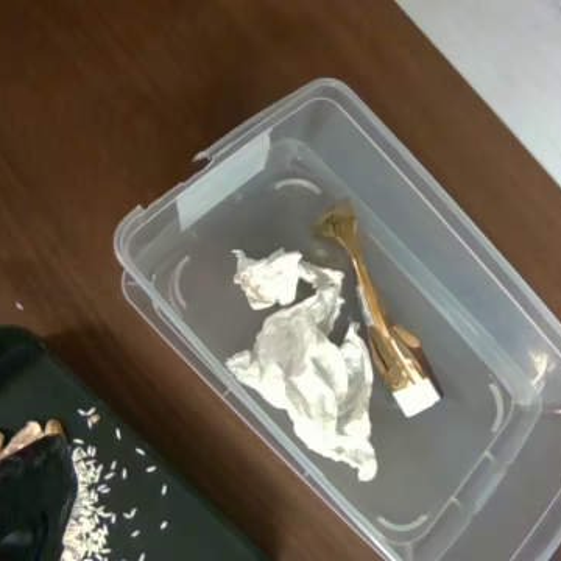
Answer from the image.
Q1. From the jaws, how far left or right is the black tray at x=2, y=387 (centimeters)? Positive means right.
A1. -21.4

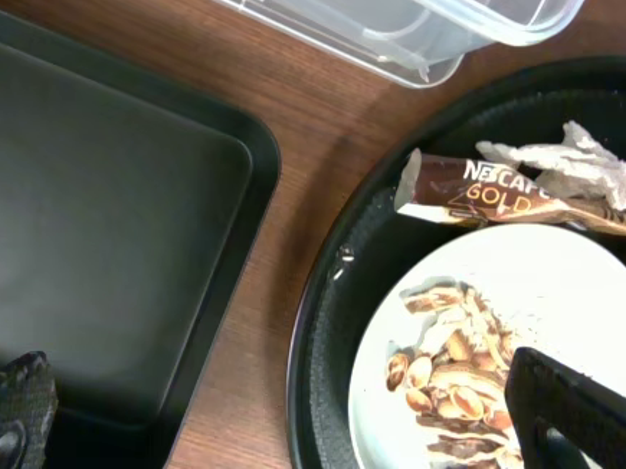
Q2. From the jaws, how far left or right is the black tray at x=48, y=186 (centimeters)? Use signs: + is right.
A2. -12.0

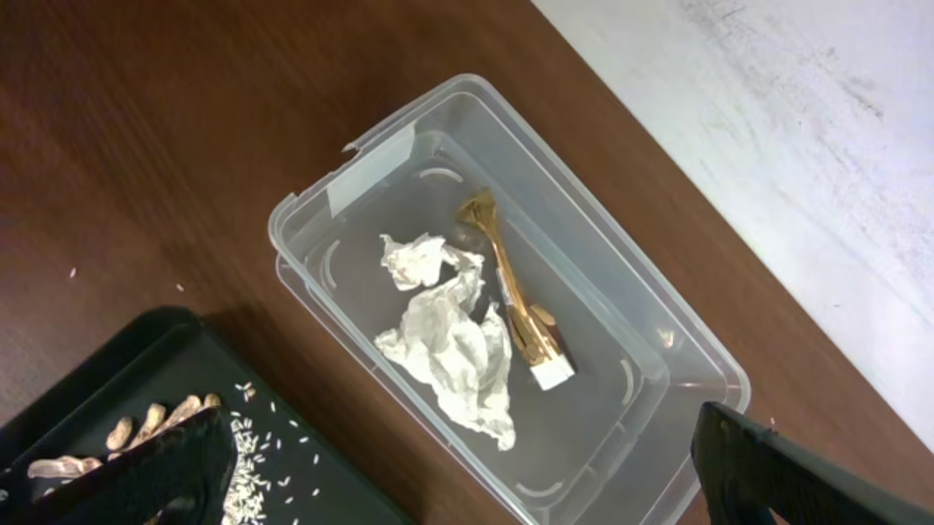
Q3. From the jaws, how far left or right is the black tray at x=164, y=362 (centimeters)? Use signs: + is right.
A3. -21.6

